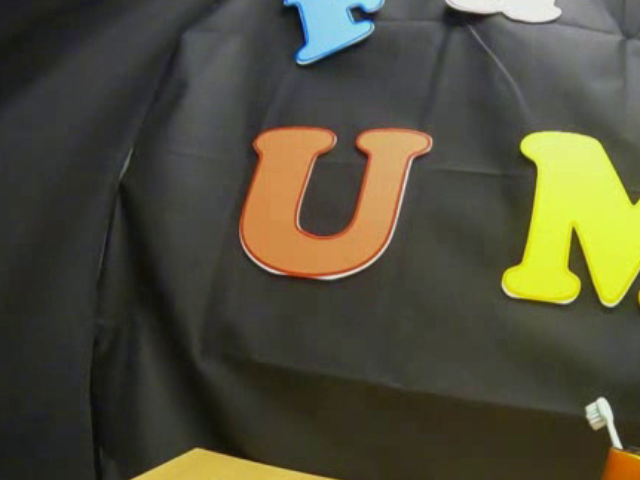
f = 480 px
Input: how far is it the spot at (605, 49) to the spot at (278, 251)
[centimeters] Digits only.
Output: 67.5
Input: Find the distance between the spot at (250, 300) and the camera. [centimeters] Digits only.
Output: 72.0
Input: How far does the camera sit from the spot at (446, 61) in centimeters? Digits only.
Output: 77.7
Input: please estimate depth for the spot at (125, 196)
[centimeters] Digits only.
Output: 76.5
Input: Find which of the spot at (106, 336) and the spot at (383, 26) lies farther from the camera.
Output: spot at (383, 26)
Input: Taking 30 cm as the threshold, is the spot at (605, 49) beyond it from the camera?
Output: Yep.
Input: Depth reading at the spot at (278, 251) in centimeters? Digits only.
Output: 73.5
